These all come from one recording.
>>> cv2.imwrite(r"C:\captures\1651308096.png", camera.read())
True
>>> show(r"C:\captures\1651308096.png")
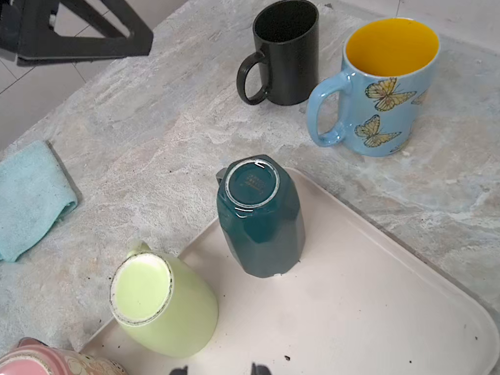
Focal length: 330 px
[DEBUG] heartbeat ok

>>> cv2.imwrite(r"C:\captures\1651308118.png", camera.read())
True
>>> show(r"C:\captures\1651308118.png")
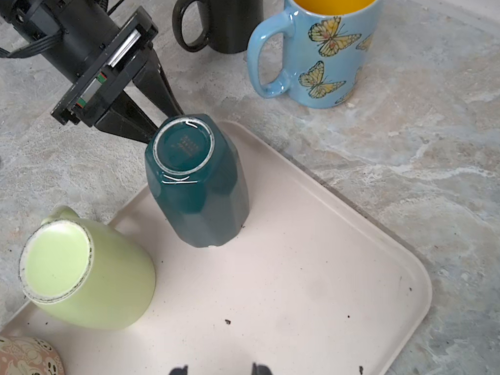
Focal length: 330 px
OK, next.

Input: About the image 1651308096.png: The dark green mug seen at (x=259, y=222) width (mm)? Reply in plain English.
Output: The physical width of the dark green mug seen at (x=259, y=222) comes out to 72 millimeters.
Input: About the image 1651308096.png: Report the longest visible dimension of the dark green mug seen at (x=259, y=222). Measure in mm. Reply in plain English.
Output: Tip to tip, the dark green mug seen at (x=259, y=222) measures about 122 millimeters.
